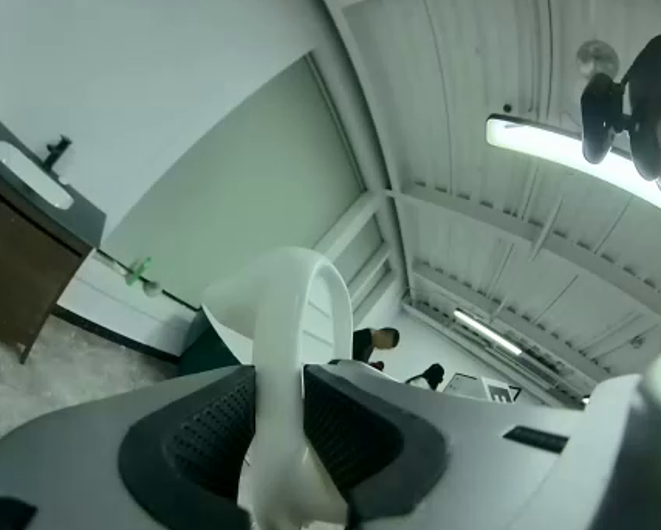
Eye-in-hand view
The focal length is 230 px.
Comparing how far point 113,155 and point 262,197 are from the camera, the nearer is point 113,155.
The estimated distance from point 381,140 to point 262,197 is 1.2 m.
Of point 276,180 and point 195,155, the shallower in depth is point 195,155.
From point 146,76 to point 113,155 it is 0.4 m.
The front-to-back separation from point 381,140 back to point 449,233 is 0.8 m.
Measured point to point, point 195,155 and point 276,180 are 0.7 m apart.
From the look of it, point 146,76 is 0.7 m from the camera.
